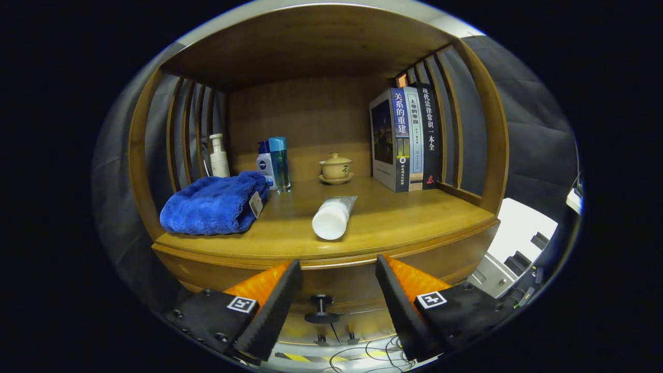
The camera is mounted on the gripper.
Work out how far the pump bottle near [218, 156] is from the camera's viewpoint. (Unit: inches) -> 13.5 in
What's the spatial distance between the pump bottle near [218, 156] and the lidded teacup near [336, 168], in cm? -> 30.3 cm
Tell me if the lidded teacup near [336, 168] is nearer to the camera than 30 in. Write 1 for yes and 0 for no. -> 1
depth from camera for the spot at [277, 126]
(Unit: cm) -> 44.9 cm
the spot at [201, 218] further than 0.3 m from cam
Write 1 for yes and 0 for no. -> 0
